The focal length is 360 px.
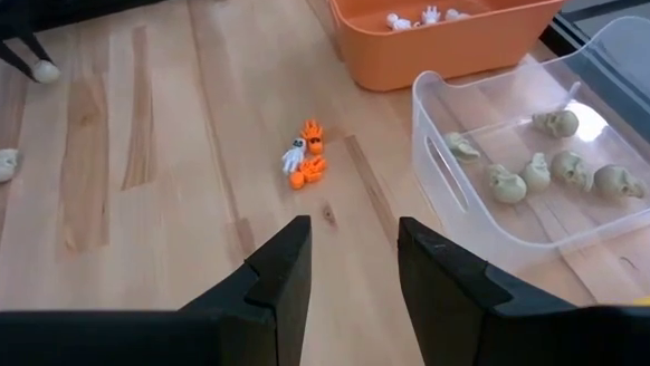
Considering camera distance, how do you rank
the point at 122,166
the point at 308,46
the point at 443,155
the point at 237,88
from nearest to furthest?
the point at 443,155
the point at 122,166
the point at 237,88
the point at 308,46

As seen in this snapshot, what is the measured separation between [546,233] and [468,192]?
0.106 meters

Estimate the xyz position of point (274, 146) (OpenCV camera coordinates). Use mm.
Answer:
(-46, -33, 327)

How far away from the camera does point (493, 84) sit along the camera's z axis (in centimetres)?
34.7

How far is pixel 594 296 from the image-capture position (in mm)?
242

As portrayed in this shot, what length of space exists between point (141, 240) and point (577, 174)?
339 mm

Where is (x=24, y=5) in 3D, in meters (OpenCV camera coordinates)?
(-0.331, -0.196, 0.392)

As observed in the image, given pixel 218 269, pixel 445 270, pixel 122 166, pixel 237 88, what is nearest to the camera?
pixel 445 270

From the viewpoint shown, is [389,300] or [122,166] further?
[122,166]

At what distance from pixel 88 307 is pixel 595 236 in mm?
371

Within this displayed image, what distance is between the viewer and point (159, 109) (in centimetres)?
36.2

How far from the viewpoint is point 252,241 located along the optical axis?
28.1 centimetres

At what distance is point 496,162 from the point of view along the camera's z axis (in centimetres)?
30.0

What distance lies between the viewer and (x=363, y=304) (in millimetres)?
250

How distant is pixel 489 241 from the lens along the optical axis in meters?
0.208

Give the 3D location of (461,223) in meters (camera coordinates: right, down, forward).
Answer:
(0.088, 0.026, 0.233)

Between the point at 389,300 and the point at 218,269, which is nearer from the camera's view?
the point at 389,300

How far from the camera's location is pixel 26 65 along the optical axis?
0.371 meters

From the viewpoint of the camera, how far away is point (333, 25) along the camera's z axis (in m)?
0.413

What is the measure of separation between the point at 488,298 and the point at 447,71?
314 mm

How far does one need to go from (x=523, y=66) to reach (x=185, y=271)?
1.188ft

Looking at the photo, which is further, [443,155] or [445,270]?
[443,155]

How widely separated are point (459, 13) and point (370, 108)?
0.169m
